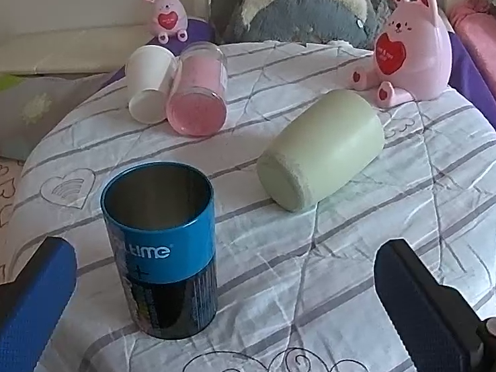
Q1. Is the green cup's width under 4.7 cm? Return JSON.
A1. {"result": false}

Q2. Quick one: the upright blue tin or the bench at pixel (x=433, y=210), which is farther out from the camera? Return JSON.
A2. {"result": "bench"}

Q3. Compute the real length of the green cup. [centimeters] Return JSON.
A3. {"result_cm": 12.3}

